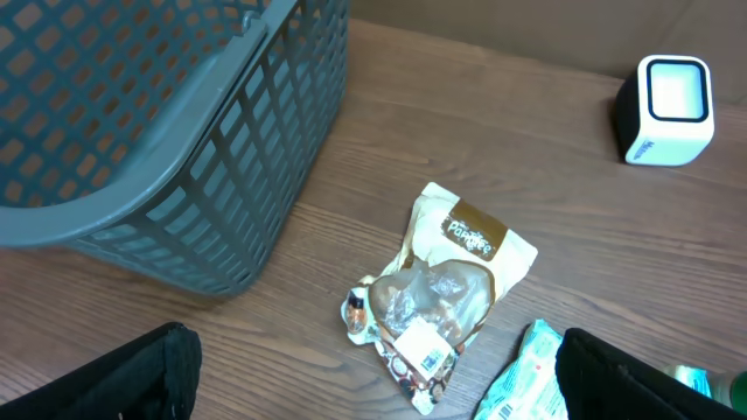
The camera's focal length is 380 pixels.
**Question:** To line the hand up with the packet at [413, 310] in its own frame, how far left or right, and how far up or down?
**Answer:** 4.0 cm to the right, then 19.0 cm down.

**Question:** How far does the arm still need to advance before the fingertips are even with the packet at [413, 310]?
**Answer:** 23.2 cm.

